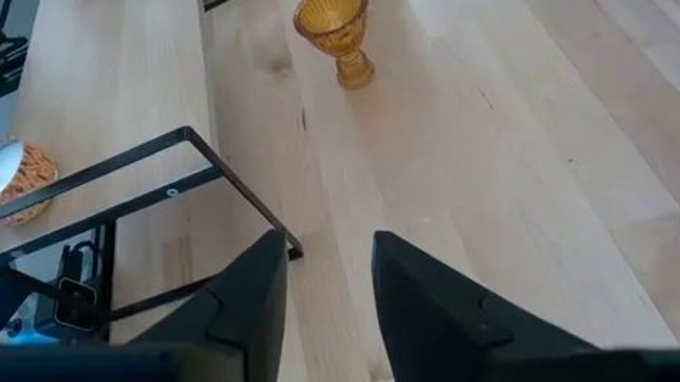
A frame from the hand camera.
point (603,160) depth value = 36.9 centimeters
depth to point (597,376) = 4.3 centimeters
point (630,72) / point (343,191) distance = 25.2 centimeters
